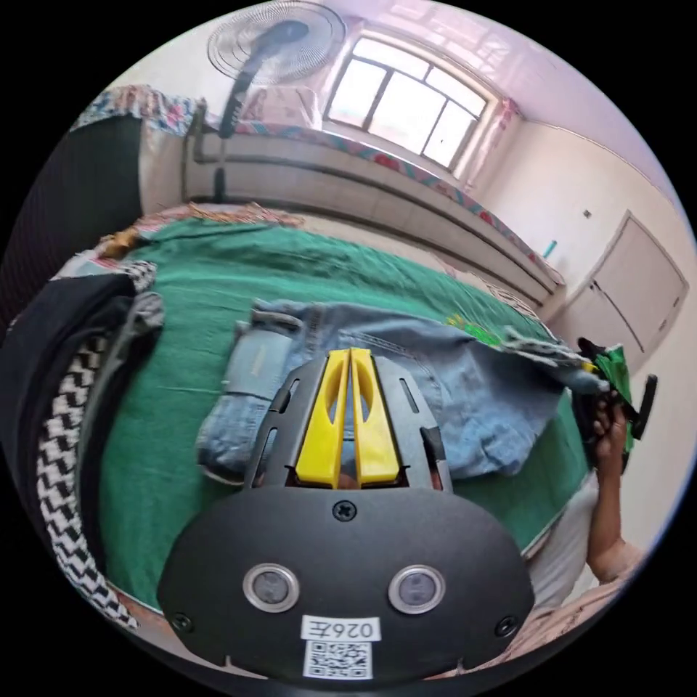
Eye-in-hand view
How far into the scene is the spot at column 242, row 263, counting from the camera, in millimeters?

394 millimeters

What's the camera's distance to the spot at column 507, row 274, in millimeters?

1509 millimeters

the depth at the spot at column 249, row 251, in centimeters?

40.8 centimeters

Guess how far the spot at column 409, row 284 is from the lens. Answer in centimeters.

53.3 centimeters

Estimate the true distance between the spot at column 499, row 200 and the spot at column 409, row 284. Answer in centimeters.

351.8 centimeters

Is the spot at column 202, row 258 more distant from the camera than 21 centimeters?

yes

